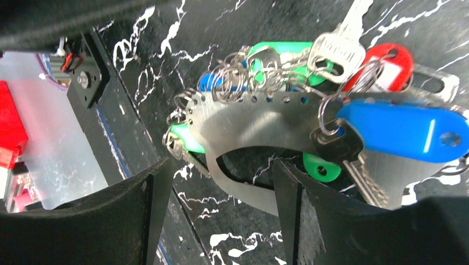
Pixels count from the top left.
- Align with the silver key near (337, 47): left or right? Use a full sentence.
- In this image, the silver key near (337, 47) sits on the gripper's right.
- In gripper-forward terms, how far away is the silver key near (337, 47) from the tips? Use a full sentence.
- The silver key near (337, 47) lies ahead of the gripper tips, along the gripper axis, by 2.3 cm.
